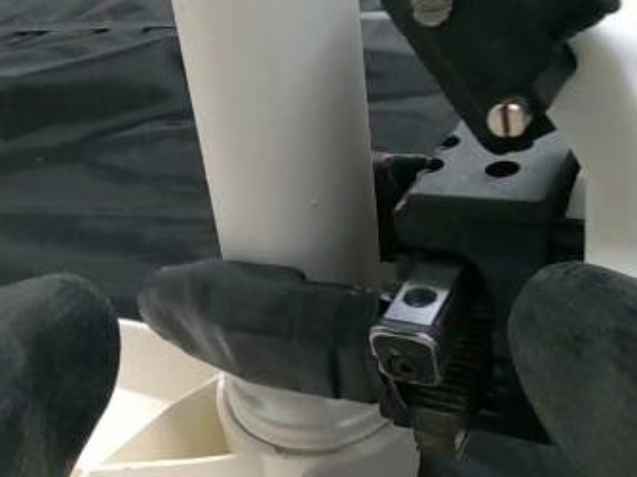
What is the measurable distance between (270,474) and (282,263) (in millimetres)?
63

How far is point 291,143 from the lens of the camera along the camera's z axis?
0.516 feet

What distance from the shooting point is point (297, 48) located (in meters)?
0.149

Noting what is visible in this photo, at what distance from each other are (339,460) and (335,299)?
5.7cm

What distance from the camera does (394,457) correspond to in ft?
0.659

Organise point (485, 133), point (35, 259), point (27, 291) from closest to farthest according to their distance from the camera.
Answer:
point (27, 291)
point (485, 133)
point (35, 259)

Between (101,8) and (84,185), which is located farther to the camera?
(101,8)

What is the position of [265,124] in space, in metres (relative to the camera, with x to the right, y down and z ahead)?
(-0.011, -0.023, 0.155)

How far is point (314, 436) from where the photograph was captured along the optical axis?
0.191 metres

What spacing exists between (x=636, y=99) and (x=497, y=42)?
0.069 feet

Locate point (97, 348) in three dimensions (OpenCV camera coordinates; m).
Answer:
(-0.028, 0.014, 0.094)

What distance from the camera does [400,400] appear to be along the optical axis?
15.0 centimetres

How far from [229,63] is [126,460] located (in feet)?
0.382

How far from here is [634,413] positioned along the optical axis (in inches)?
2.95

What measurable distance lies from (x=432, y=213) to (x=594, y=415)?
0.068 meters

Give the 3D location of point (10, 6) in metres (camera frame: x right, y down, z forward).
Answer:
(-0.262, -0.197, 0.636)

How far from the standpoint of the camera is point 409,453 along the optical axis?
0.679 feet

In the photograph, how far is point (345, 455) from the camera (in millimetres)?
194

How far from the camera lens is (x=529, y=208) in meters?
0.136

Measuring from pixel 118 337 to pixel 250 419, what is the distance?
10.1 cm

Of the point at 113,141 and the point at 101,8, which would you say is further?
the point at 101,8

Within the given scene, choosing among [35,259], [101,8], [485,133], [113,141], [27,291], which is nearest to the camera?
[27,291]

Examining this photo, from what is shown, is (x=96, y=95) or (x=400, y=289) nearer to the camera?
(x=400, y=289)
